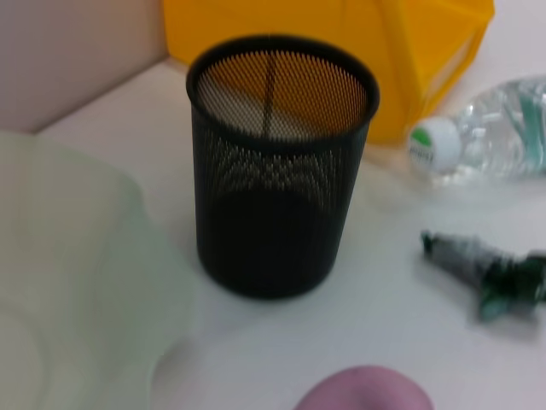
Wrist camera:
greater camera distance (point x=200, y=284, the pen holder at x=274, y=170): point x=200, y=284
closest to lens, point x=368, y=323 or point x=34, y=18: point x=368, y=323
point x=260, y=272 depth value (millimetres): 253
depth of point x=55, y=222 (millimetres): 256
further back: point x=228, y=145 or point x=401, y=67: point x=401, y=67
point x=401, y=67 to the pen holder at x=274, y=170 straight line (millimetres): 137
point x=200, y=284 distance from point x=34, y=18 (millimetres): 191
